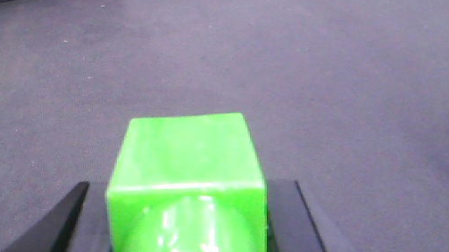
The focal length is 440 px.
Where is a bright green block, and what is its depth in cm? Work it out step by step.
Pixel: (186, 194)
Opposite edges: (110, 221), (265, 213)
Apparent size = sqrt((265 - 110)^2 + (221 - 213)^2) = 155 px
Real size: about 3.3 cm
Depth = focal length * real size / apparent size = 440 * 3.3 / 155 = 9.4 cm
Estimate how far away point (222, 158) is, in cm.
10.3
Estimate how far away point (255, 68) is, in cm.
73.4
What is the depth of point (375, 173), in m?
0.568
